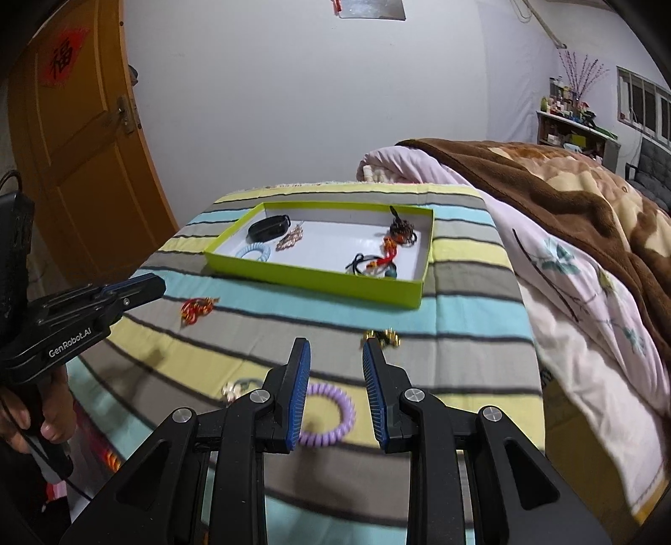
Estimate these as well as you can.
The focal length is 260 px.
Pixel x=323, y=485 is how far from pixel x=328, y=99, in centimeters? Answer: 147.9 centimeters
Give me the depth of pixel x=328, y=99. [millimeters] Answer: 1159 millimeters
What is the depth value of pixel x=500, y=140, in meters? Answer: 1.498 meters
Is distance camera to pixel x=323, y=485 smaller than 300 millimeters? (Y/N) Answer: Y
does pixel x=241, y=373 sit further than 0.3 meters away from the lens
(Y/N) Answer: N
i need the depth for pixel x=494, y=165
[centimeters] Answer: 54.7 centimeters
